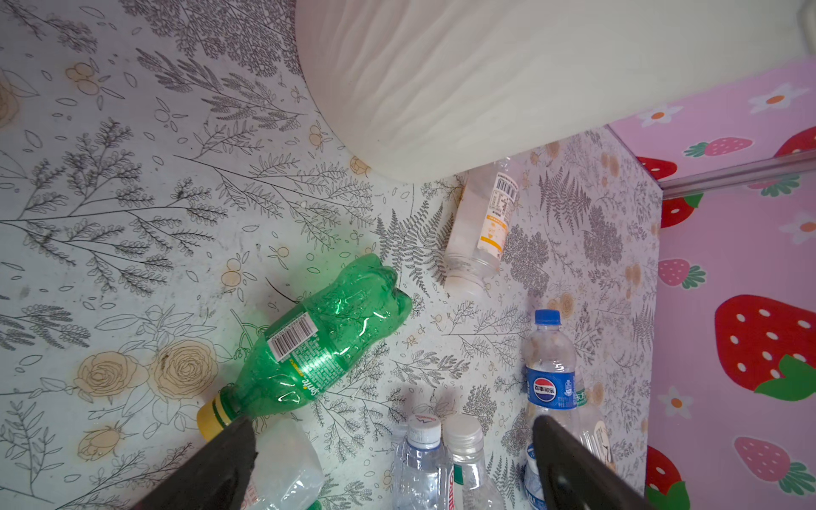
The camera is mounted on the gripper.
<question>If this photo were flipped top-to-bottom, would the white-labelled bottle at (474, 250) appear to the right or left of the green bottle at (324, 333)?</question>
<answer>right</answer>
<question>Told to pick the object farther right in the photo, which should the robot choose: the white-labelled bottle at (474, 250) or the green bottle at (324, 333)?</question>
<answer>the white-labelled bottle</answer>
<question>If you scatter-plot the objects' pixel coordinates on matplotlib's default y-up axes without inverting them, which of the white-labelled bottle at (474, 250) or the green bottle at (324, 333) is plotted higher?</question>
<answer>the green bottle</answer>
